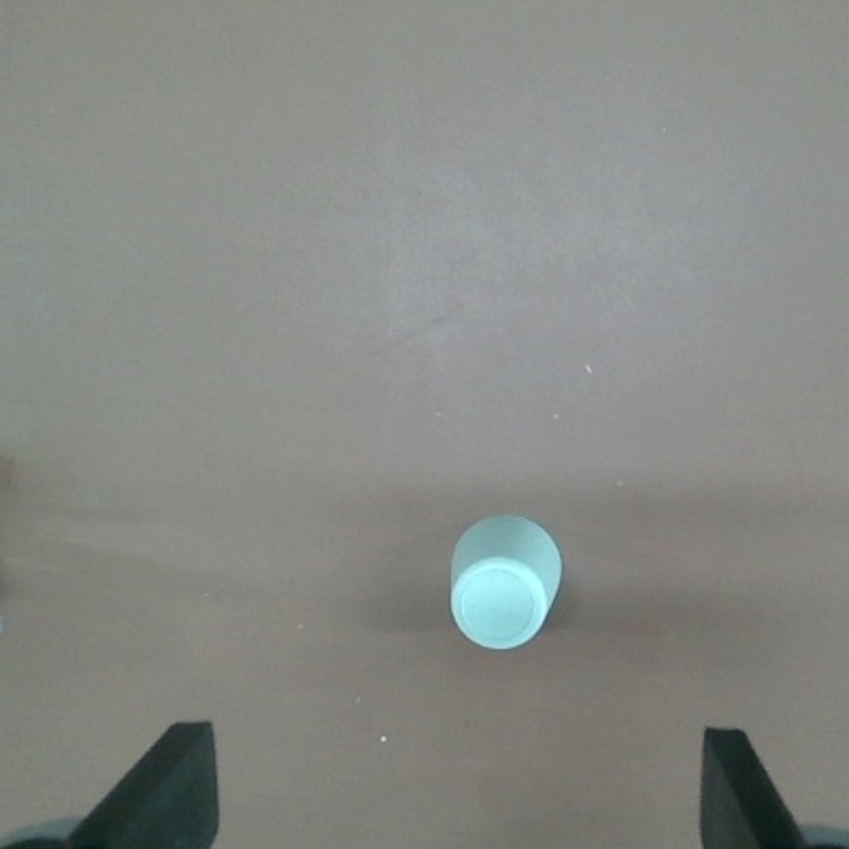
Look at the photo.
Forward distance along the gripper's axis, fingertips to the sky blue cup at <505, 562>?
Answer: ~31.6 cm.
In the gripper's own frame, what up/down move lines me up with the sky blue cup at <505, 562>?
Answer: Down 4.4 cm.
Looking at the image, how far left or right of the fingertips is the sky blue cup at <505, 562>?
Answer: Right 0.4 cm.
